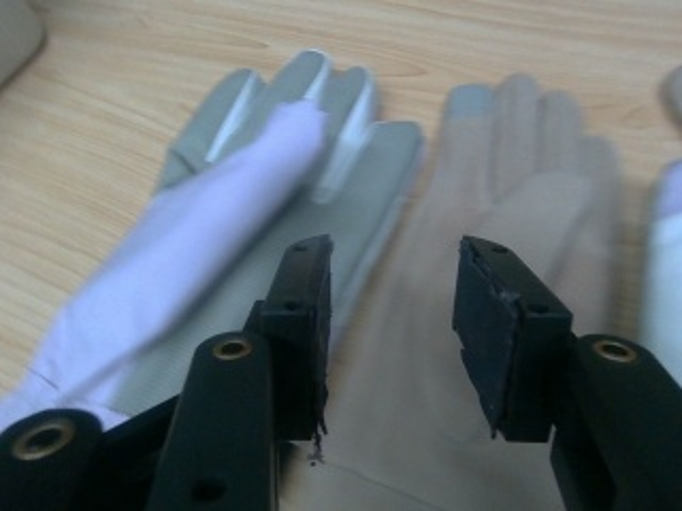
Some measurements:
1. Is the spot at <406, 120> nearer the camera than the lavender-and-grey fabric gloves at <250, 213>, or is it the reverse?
lavender-and-grey fabric gloves at <250, 213>
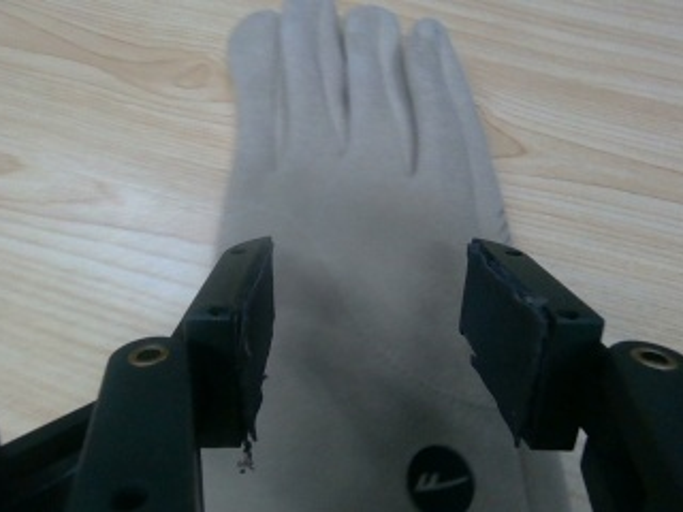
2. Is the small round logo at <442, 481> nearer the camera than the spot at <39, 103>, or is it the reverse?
small round logo at <442, 481>
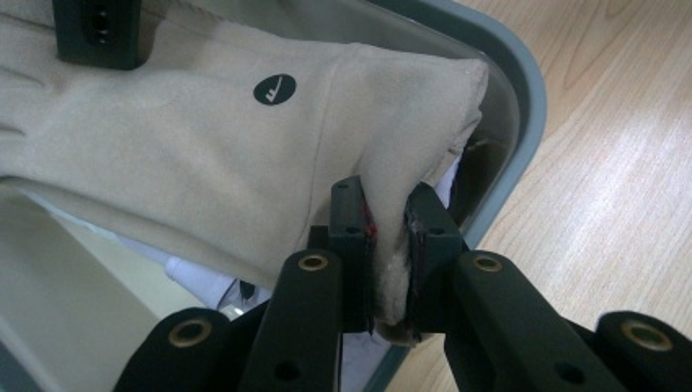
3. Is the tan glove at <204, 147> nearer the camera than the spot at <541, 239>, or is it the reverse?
tan glove at <204, 147>
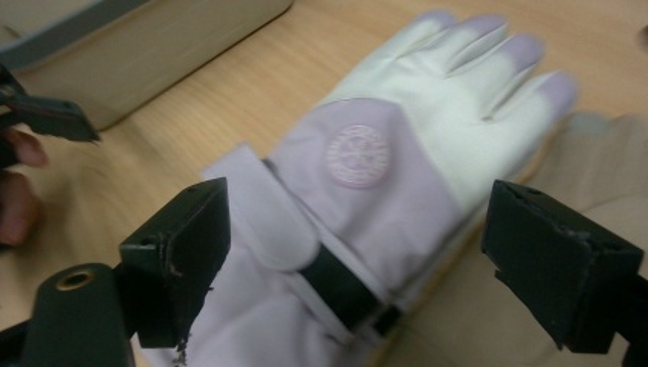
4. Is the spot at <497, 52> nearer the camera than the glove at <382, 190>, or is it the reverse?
glove at <382, 190>
